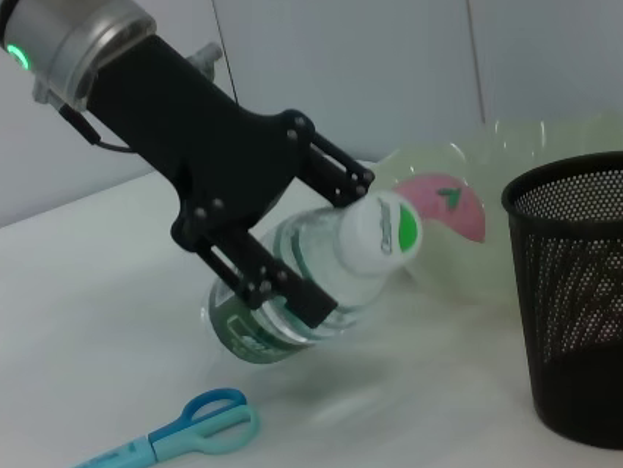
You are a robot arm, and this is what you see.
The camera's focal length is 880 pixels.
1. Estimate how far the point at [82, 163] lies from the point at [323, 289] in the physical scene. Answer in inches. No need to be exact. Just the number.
24
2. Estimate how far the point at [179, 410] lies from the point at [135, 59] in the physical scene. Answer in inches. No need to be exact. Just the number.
8
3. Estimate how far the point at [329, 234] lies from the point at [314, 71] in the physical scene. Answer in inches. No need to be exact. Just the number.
20
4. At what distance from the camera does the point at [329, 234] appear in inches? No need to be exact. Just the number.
16
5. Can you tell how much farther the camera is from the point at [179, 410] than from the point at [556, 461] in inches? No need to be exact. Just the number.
4
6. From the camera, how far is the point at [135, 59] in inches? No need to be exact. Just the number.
15
